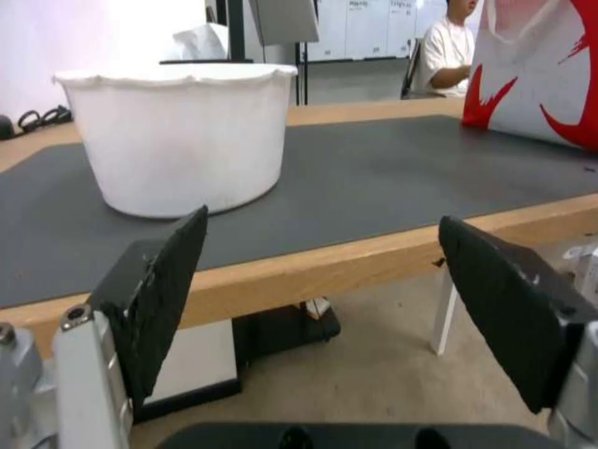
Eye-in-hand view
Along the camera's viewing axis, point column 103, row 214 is 0.293 metres out.
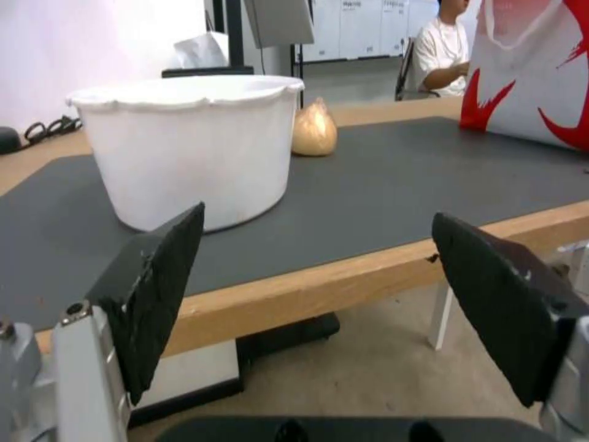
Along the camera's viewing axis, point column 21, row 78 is 0.669 metres out.
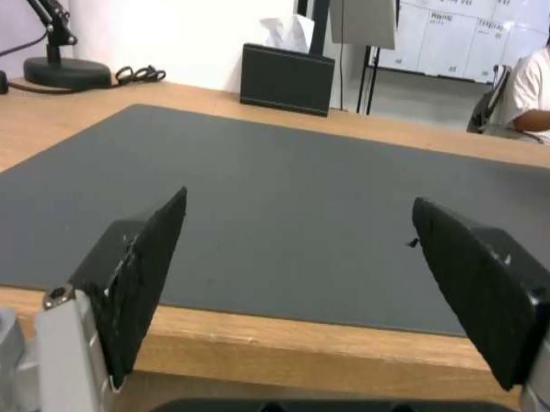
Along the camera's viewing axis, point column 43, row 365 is 0.063 metres out.
